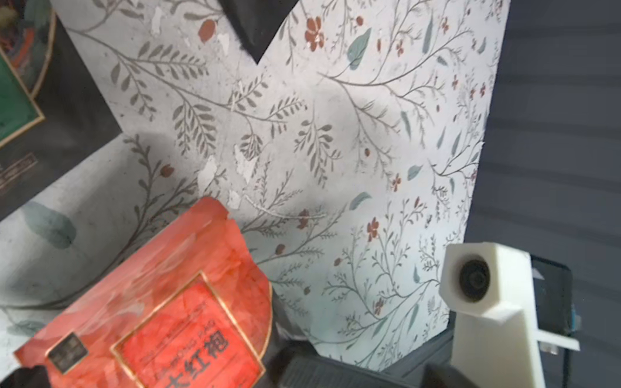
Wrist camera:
What's the depth to the spot at x=401, y=237 (centimeters)? Answer in JSON.
Answer:
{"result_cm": 38.4}
how far between the spot at x=401, y=237 and the spot at x=463, y=320
I need it in centimeters. Answer in JSON.
Answer:
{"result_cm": 16.2}
Check whether the distance from the camera to the spot at x=105, y=385 exceeds 30 centimeters. Answer in JSON.
Answer:
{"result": false}
The spot at x=471, y=377 closer than 9 centimeters to the lens? Answer in JSON.
Answer:
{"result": false}
camera to the spot at x=548, y=109 distance pls
I need it in centimeters. Answer in JSON.
Answer:
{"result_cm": 55.7}
From where the camera sits, does the spot at x=463, y=320 lie nearer than the spot at x=378, y=234? Answer in JSON.
Answer:
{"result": true}
The spot at x=160, y=72 — depth (centimeters)? Answer in JSON.
Answer:
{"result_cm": 14.9}
